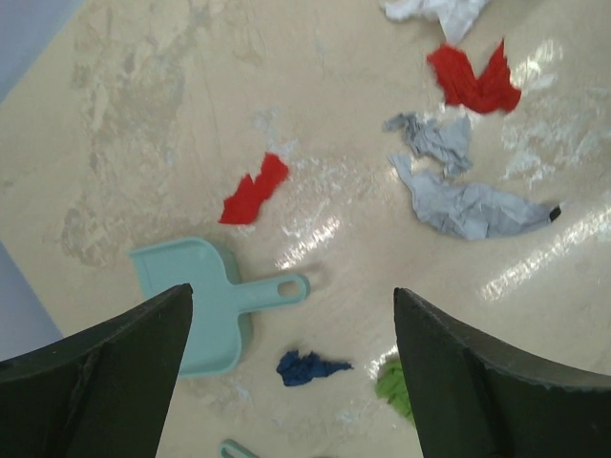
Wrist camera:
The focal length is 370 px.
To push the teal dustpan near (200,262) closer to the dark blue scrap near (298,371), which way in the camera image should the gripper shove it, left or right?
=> right
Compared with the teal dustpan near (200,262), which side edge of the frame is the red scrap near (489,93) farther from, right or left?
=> left
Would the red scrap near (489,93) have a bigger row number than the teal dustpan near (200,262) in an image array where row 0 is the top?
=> no
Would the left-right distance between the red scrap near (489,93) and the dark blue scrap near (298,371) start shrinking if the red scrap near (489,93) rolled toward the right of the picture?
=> no
